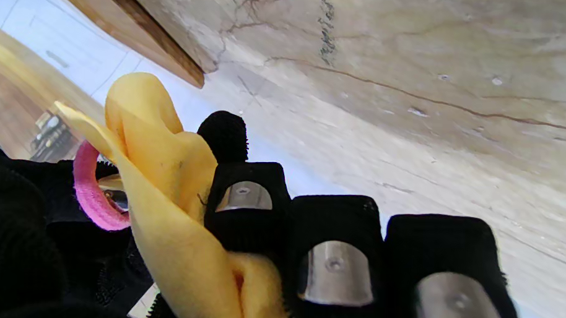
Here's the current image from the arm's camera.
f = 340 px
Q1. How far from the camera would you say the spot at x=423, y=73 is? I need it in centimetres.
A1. 12 cm from the camera.

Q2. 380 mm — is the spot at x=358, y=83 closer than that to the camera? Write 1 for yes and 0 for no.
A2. 1

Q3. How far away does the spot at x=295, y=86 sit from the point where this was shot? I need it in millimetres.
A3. Roughly 220 mm.

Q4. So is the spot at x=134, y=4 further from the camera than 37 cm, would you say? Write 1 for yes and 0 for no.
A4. 0

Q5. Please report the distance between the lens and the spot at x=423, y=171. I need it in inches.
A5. The depth is 8 in.

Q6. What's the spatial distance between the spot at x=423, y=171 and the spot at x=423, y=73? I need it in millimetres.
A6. Roughly 98 mm.

